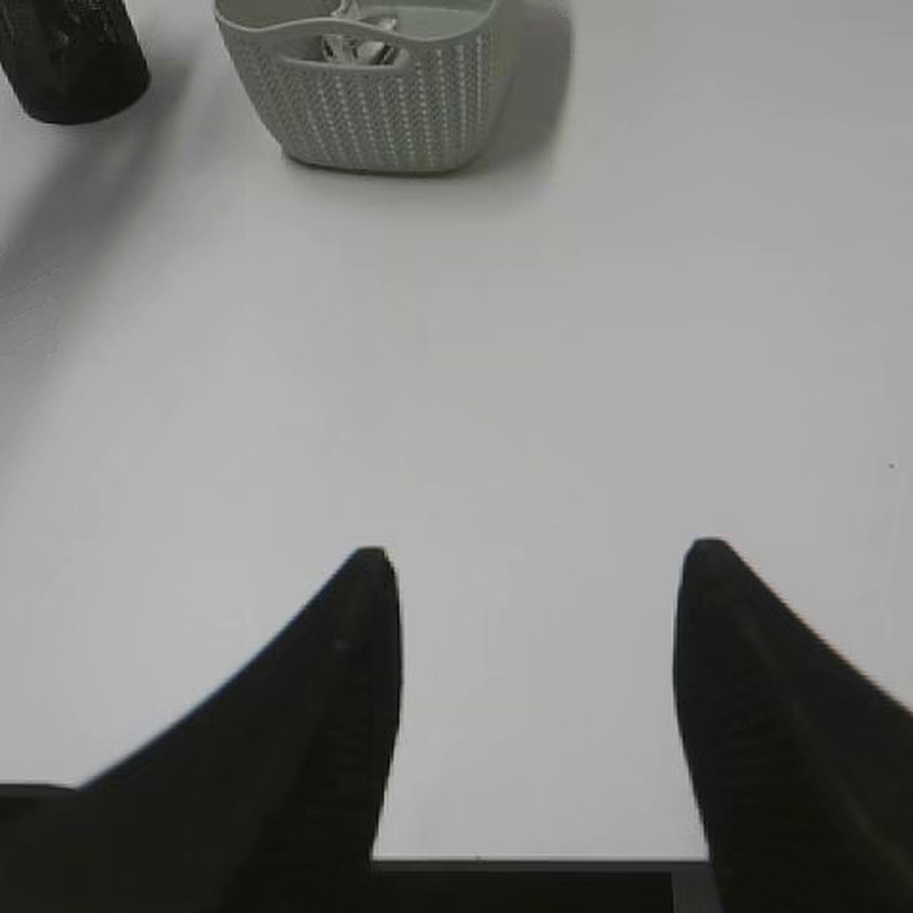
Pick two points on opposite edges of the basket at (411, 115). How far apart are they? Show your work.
True span: about 13.8 cm
Edge pixels: (246, 86), (506, 86)
Apparent span = 506 - 246 = 260 px
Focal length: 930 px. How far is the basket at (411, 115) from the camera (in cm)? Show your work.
Depth = focal length * true span / apparent span = 930 * 13.8 / 260 = 49.4 cm
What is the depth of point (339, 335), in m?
0.45
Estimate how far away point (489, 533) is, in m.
0.38
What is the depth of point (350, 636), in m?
0.09
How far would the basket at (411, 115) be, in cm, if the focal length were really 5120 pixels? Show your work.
Depth = focal length * true span / apparent span = 5120 * 13.8 / 260 = 271.8 cm
